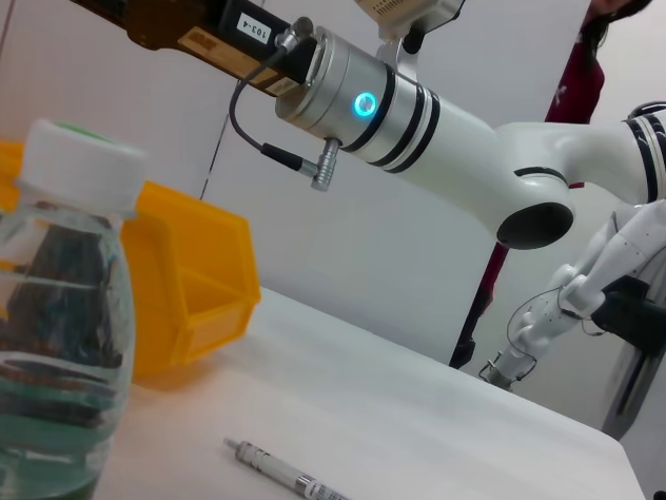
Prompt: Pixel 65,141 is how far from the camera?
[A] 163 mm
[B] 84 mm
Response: A

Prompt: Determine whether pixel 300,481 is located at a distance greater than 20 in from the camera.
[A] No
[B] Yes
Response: A

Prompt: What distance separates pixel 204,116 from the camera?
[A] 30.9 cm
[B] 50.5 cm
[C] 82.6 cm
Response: C

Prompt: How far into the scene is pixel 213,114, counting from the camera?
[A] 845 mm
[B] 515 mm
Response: A

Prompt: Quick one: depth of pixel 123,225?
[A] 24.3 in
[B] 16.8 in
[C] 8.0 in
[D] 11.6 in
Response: B

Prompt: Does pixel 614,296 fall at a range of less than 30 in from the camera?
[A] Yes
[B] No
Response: B

